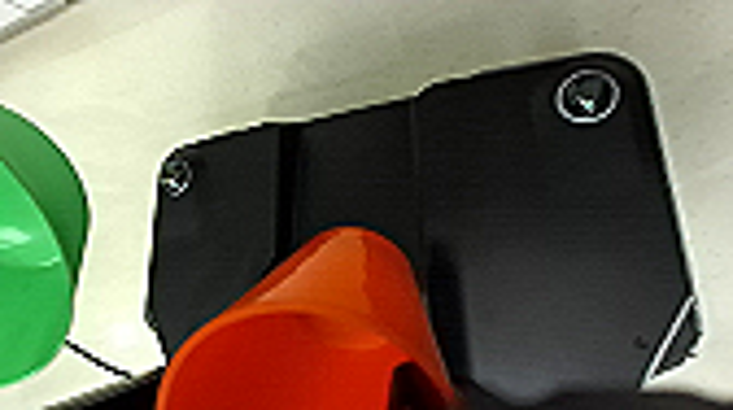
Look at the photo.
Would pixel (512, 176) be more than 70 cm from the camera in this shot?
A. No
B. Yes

A.

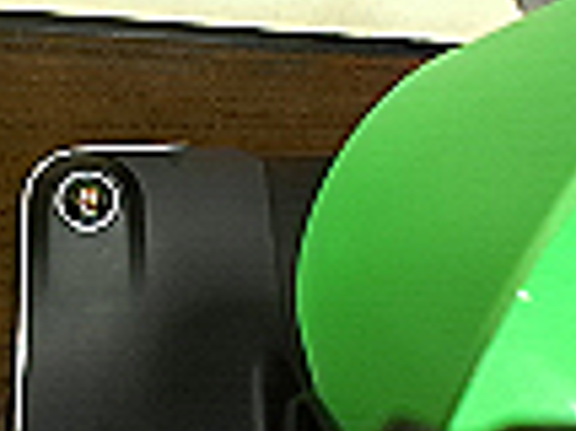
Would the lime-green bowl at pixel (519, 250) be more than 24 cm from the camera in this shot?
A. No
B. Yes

A.

